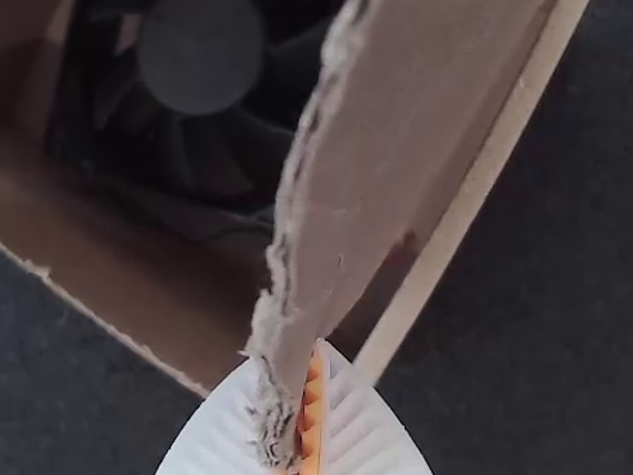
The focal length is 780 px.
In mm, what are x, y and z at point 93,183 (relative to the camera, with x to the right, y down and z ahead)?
(-75, -18, 254)

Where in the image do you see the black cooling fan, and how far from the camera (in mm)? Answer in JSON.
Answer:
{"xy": [199, 54], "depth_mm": 227}

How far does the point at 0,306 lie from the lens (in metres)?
0.28

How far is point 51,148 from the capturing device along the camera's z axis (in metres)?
0.25

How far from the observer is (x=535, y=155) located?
23.5 centimetres

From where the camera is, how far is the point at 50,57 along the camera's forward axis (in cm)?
26.9

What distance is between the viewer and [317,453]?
0.398 ft

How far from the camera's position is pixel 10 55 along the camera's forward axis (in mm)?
255

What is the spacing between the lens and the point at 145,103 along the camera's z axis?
24.3 cm

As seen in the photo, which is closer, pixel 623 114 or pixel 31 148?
pixel 623 114

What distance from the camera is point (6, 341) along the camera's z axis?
0.939 ft

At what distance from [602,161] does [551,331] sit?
0.06 m

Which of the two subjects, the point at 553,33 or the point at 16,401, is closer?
the point at 553,33

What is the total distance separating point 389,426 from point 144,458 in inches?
6.89

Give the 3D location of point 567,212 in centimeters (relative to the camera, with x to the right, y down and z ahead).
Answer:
(7.9, -0.8, 23.4)

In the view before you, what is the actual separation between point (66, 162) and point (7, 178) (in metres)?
0.03

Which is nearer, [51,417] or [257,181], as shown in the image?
[257,181]

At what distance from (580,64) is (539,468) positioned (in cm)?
13.3
